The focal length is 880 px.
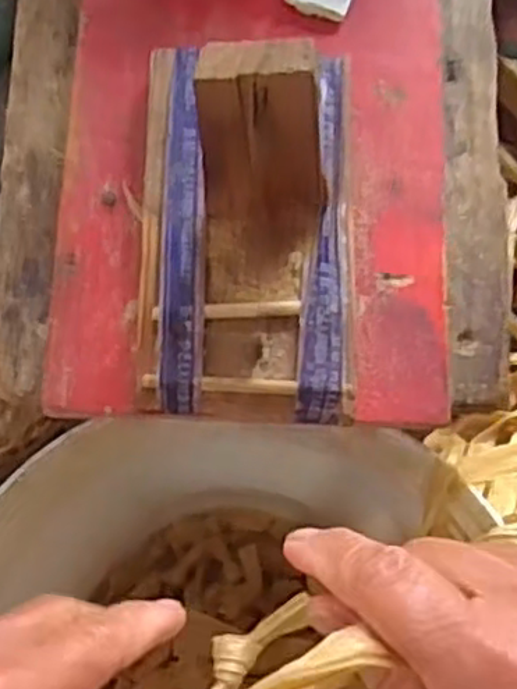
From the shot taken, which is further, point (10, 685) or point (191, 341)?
point (191, 341)

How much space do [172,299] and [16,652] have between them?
15.7 cm

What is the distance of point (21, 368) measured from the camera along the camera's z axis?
0.378 meters

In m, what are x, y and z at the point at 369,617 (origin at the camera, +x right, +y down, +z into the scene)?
(0.029, 0.073, 0.233)

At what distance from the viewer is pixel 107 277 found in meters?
0.379

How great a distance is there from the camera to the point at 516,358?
78.1cm

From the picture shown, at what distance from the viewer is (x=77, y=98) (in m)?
0.409

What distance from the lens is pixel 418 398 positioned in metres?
0.368

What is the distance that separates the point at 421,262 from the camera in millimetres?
389

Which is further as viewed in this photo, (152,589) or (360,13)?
(152,589)

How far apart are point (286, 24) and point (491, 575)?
11.20 inches

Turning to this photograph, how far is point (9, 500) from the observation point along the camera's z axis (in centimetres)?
43.1

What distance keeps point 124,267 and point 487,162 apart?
0.567ft

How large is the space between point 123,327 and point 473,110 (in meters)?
0.194

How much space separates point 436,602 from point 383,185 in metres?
0.218

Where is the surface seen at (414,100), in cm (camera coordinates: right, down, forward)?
(7.0, -10.9, 41.1)

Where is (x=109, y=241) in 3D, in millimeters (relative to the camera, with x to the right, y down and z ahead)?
(-65, -45, 386)

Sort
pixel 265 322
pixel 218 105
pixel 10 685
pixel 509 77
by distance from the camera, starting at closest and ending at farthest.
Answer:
pixel 10 685 → pixel 218 105 → pixel 265 322 → pixel 509 77

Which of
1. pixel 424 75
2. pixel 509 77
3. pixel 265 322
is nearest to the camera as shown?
pixel 265 322

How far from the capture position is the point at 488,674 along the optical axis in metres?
0.214

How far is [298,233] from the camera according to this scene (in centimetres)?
37.0

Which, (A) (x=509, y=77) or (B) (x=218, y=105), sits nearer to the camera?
(B) (x=218, y=105)
